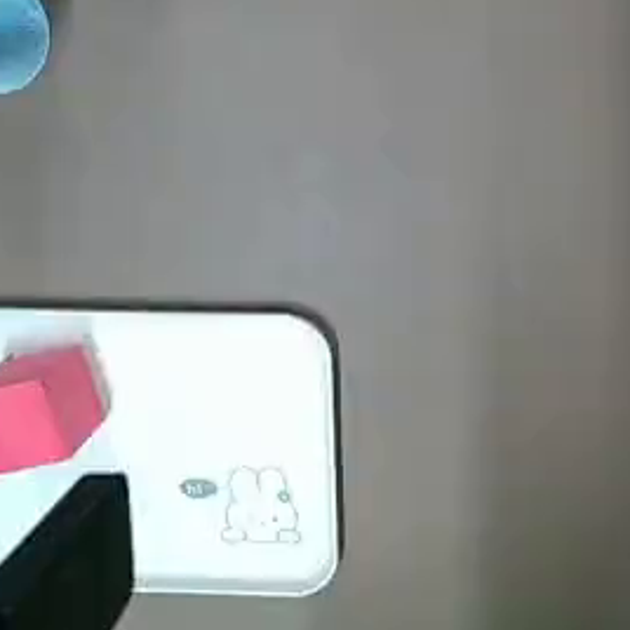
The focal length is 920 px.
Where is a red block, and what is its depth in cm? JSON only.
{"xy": [38, 405], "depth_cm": 58.9}
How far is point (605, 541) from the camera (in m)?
0.66
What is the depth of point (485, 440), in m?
0.65
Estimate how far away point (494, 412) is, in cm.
64.4
